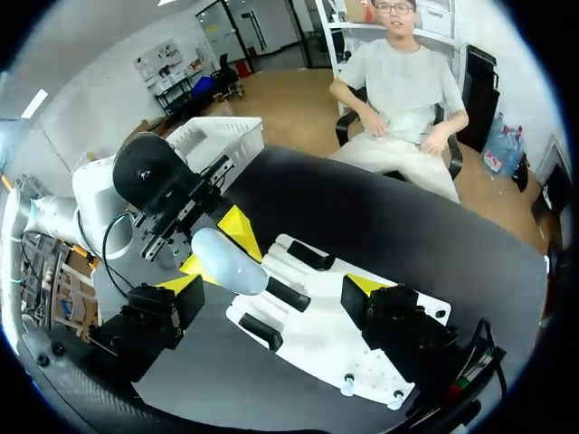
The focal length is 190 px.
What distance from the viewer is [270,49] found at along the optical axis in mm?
3195

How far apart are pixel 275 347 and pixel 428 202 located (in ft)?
1.078

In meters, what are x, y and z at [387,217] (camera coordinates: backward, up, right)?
(-0.273, -0.010, 0.174)

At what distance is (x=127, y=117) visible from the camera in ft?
7.868

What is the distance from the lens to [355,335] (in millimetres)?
189

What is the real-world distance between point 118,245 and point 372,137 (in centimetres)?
84.6

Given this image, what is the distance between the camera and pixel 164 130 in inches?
66.57

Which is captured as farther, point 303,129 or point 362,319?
point 303,129

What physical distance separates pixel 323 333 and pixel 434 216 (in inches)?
10.05

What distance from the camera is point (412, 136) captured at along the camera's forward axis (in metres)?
0.559

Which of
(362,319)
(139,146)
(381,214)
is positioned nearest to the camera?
(362,319)

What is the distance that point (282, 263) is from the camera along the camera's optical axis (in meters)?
0.273

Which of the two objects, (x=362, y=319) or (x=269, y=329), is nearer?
(x=362, y=319)

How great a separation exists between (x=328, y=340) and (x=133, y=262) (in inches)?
18.45

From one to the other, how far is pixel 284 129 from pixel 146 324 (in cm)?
201.8

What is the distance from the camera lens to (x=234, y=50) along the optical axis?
3223 mm

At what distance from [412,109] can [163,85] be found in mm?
3902

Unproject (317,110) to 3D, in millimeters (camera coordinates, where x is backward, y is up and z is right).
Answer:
(-1931, 1138, 428)

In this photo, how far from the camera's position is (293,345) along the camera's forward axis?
0.204 meters

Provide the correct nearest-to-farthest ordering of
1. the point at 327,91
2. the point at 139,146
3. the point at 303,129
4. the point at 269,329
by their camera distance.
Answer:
the point at 139,146, the point at 269,329, the point at 303,129, the point at 327,91

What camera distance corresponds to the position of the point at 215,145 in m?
0.543

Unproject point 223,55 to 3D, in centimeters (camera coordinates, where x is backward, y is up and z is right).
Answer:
(-256.7, 288.9, -102.5)
